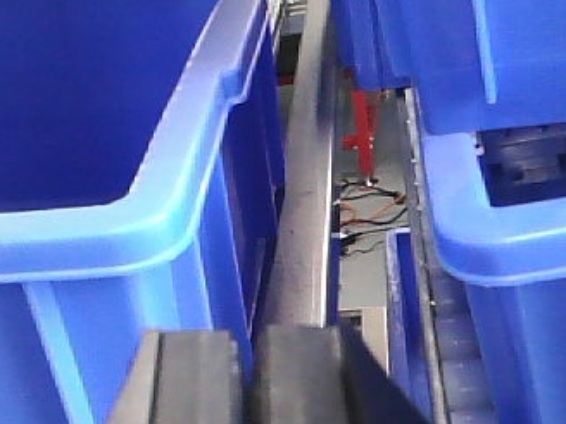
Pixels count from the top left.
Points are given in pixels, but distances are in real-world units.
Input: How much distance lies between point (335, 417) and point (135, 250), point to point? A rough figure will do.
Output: 15 cm
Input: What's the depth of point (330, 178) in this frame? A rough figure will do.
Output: 57 cm
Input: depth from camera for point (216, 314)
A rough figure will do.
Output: 34 cm
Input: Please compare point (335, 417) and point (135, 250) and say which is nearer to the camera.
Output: point (335, 417)
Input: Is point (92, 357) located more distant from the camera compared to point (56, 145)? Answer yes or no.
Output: no
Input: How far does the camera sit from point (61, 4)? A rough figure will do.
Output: 54 cm
